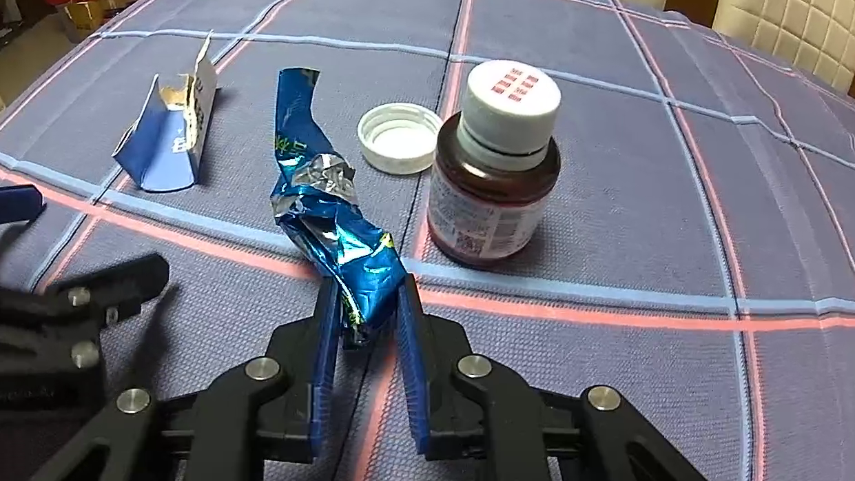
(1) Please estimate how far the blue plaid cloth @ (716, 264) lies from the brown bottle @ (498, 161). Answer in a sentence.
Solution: The actual distance between the blue plaid cloth @ (716, 264) and the brown bottle @ (498, 161) is close to 0.137 m.
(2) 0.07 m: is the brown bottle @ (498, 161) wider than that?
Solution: no
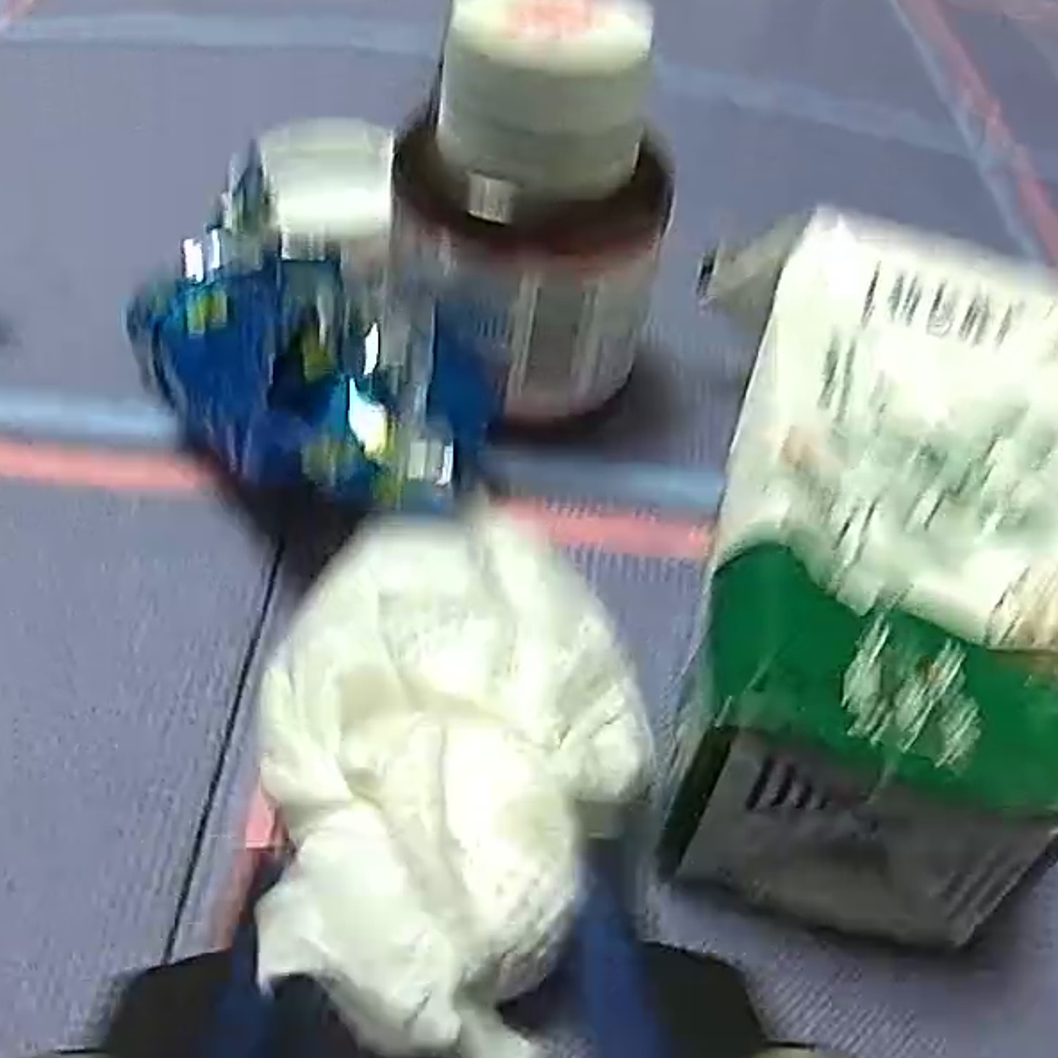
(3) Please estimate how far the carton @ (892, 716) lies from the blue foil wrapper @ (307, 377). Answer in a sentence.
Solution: The actual distance between the carton @ (892, 716) and the blue foil wrapper @ (307, 377) is close to 0.087 m.
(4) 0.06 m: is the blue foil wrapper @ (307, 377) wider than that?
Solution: no
